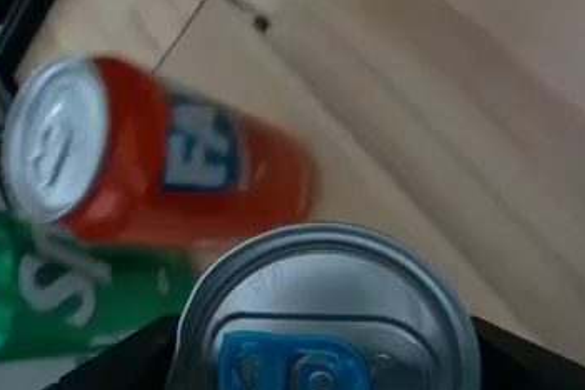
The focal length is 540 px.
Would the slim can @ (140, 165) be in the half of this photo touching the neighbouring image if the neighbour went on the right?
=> no
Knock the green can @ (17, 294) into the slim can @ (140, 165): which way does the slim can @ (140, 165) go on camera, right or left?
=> right
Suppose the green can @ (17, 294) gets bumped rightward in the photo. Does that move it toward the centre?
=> yes
